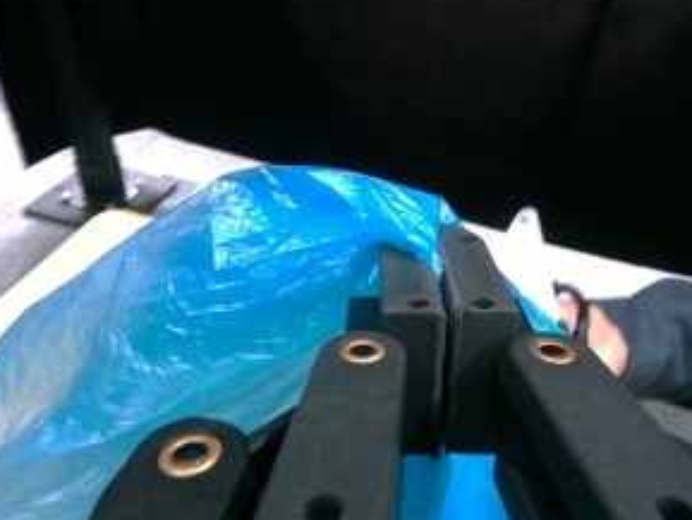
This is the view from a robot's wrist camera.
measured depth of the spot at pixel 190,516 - 0.05 m.
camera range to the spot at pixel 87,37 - 1.28 m.
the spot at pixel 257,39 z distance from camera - 1.26 m.
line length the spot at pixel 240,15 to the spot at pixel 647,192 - 1.03 m.
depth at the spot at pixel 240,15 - 1.24 m.
